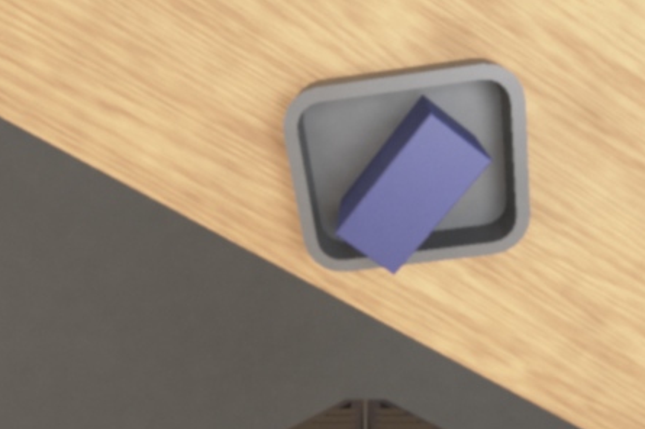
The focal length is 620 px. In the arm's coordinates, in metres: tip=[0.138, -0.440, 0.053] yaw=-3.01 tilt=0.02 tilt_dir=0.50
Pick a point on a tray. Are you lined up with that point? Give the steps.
Tray: pixel (365, 126)
Going straight down, the gripper lands at: (370, 230)
Error right in the image ≈ -0.004 m
Error up in the image ≈ 0.042 m
Image right, in the arm's axes = (cos(yaw), sin(yaw)) = (cos(-3.01), sin(-3.01)) = (-0.991, -0.131)
Image up, in the arm's axes = (-sin(yaw), cos(yaw)) = (0.131, -0.991)
Move = error right × image right + error up × image up = -0.004 × (-0.991, -0.131) + 0.042 × (0.131, -0.991) = (0.009, -0.041) m
Goal = tip + move = (0.138, -0.440) + (0.009, -0.041) = (0.147, -0.481) m
Distance to move = √(0.009² + (-0.041)²) = 0.042 m
Lined up (within 0.02 m)? 0.042 ≥ 0.02, so no
